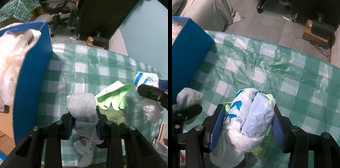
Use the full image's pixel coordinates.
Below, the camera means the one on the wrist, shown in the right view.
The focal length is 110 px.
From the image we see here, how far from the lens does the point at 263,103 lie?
0.333 feet

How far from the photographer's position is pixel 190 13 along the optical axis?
2.280 feet

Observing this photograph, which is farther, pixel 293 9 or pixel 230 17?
pixel 230 17

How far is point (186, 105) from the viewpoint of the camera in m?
0.152

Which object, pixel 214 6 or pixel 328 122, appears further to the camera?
pixel 214 6

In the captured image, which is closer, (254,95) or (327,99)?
(254,95)

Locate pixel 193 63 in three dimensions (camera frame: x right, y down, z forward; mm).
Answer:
(-159, -51, 251)

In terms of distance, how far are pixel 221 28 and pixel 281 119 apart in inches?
47.96

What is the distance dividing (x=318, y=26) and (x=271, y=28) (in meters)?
0.471

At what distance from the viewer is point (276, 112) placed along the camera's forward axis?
100 millimetres

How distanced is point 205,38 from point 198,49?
3.3cm

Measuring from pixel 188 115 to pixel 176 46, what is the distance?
145 millimetres

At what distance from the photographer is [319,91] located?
20.3 cm

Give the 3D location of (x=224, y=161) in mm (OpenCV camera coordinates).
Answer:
(-28, 74, 83)

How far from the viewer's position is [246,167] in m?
0.204

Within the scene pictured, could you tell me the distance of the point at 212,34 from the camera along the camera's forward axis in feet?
0.910

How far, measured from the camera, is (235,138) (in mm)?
87

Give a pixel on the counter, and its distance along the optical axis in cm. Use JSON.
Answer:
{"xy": [314, 78], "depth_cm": 21.0}
